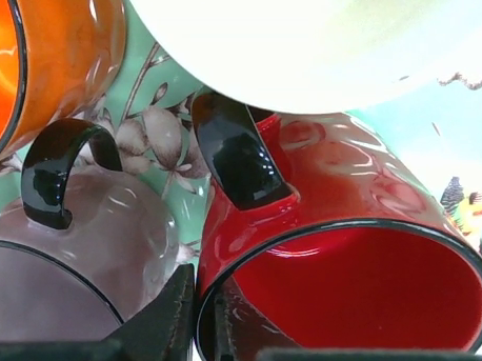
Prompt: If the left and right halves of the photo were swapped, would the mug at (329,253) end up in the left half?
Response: Yes

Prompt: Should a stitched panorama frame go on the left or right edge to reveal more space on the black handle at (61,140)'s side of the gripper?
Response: Left

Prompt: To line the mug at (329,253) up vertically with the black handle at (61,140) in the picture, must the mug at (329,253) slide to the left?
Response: Yes

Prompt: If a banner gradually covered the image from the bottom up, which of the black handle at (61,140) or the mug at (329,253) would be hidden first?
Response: The mug

